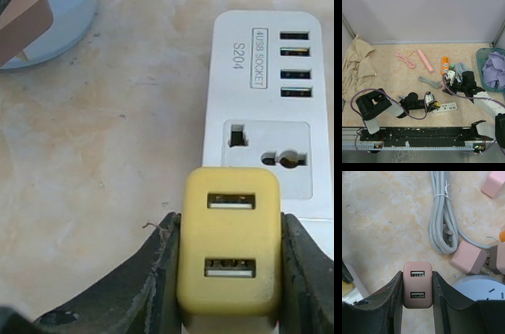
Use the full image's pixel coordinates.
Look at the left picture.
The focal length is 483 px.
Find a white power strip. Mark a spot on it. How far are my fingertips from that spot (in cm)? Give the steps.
Where the fingertips would meet: at (231, 227), depth ~ 14.9 cm
White power strip: at (275, 121), depth ~ 19.1 cm
Forward = object depth - fingertip depth = 19.1 - 14.9 = 4.2 cm
Right of the fingertips ~ 1.7 cm
Down from the fingertips ~ -3.7 cm
Total distance = sqrt(forward**2 + right**2 + down**2) = sqrt(4.2**2 + 1.7**2 + (-3.7)**2) = 5.8 cm
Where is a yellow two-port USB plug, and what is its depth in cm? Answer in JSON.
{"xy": [229, 254], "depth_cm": 11.6}
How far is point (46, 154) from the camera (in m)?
0.216
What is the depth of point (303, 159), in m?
0.183
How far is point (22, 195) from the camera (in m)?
0.206
